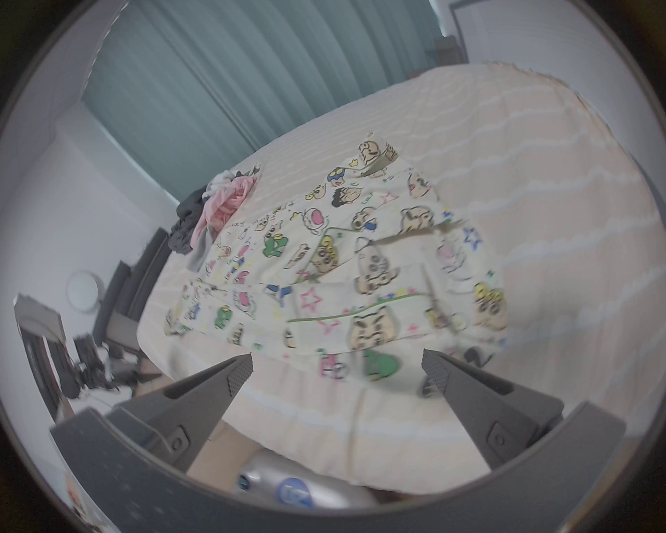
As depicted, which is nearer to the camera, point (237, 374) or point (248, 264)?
point (237, 374)

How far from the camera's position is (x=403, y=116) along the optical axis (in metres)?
0.393

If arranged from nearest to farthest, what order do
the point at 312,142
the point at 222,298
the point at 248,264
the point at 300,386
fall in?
the point at 300,386
the point at 222,298
the point at 248,264
the point at 312,142

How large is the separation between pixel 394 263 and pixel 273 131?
5.560 ft

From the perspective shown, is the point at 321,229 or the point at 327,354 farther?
the point at 321,229

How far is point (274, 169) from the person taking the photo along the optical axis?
2.106ft

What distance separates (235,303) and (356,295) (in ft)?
0.667

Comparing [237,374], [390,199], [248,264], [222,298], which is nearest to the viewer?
[237,374]

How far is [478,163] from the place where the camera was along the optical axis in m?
0.196

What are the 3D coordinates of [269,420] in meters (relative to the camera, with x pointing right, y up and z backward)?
(-0.079, -0.189, -0.172)

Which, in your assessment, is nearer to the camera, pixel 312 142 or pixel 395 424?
pixel 395 424

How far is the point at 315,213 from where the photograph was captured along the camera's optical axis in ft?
1.008

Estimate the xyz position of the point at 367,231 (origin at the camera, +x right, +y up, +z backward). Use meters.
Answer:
(0.045, 0.046, -0.228)

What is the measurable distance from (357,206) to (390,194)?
0.053 metres

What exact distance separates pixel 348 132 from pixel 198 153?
1899 millimetres

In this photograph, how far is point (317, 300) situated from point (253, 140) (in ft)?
5.901

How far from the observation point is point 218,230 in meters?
0.553

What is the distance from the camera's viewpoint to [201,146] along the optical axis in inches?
53.47

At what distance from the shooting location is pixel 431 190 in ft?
0.700

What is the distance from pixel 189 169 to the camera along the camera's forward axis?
1588 millimetres

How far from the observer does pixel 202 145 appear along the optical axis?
1357 mm

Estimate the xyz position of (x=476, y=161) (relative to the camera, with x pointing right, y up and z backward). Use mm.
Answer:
(214, 157, -199)
